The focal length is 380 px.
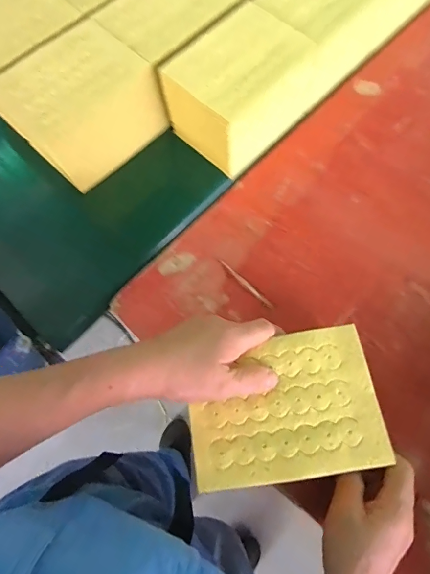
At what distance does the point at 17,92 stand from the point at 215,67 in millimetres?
237

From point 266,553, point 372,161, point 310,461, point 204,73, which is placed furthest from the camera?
point 266,553

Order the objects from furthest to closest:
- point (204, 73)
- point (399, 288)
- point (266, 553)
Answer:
point (266, 553), point (399, 288), point (204, 73)

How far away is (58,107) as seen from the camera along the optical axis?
432mm

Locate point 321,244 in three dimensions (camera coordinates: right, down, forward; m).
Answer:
(0.140, -0.057, 0.490)

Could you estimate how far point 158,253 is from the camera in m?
0.507

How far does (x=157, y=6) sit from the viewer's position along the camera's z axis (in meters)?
0.479

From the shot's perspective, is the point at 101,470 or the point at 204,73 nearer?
the point at 204,73

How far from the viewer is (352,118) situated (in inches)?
21.77

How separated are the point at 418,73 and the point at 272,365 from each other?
0.540 m

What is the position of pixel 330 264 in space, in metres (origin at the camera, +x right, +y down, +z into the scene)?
(0.148, -0.029, 0.482)

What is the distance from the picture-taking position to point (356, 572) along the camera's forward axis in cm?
32.2

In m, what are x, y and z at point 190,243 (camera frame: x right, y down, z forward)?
(-0.033, -0.058, 0.499)

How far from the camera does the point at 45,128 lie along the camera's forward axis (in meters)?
0.432

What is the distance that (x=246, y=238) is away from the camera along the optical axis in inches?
19.73

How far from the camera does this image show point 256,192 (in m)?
0.522

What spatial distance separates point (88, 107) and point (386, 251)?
16.26 inches

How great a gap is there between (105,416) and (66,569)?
1107 millimetres

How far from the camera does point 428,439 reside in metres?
0.437

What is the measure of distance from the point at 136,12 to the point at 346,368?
499 millimetres

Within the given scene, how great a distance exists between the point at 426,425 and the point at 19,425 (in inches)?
16.49

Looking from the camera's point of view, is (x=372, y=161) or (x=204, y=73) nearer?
(x=204, y=73)

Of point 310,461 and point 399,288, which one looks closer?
point 310,461
